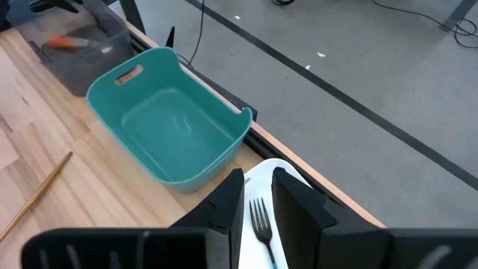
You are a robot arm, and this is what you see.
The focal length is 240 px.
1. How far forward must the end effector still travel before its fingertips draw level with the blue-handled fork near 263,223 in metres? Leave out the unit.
0.154
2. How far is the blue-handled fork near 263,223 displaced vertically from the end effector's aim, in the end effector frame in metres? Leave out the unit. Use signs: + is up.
-0.159
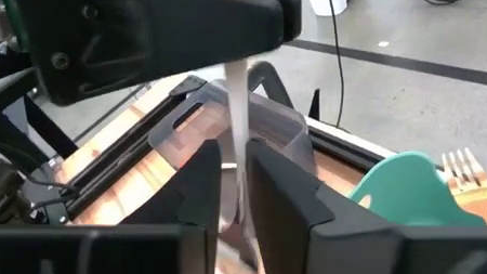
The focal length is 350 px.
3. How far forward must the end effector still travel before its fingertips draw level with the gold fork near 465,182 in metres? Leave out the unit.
0.134
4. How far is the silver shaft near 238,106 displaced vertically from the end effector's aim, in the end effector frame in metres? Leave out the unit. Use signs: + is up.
0.015
